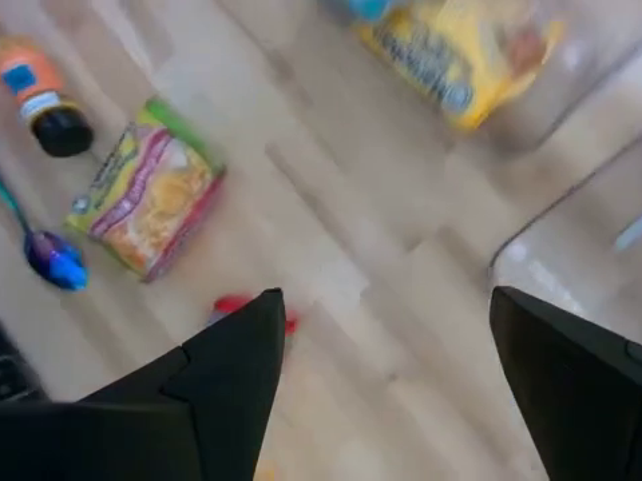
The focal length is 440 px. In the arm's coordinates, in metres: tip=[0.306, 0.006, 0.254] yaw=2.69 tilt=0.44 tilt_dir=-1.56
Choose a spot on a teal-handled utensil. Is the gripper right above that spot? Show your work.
Teal-handled utensil: at (55, 259)
Where the gripper would land: (436, 270)
Error right in the picture ≈ -0.351 m
Error up in the picture ≈ 0.008 m
Picture right, in the arm's axes = (cos(yaw), sin(yaw)) = (cos(2.69), sin(2.69)) = (-0.900, 0.436)
Picture up, in the arm's axes = (-sin(yaw), cos(yaw)) = (-0.436, -0.900)
Move = error right × picture right + error up × picture up = -0.351 × (-0.900, 0.436) + 0.008 × (-0.436, -0.900) = (0.312, -0.160) m
New position = tip + move = (0.306, 0.006) + (0.312, -0.160) = (0.618, -0.154) m
Distance to move = √(0.312² + (-0.160)²) = 0.351 m
Lined up (within 0.02 m)? 0.351 ≥ 0.02, so no
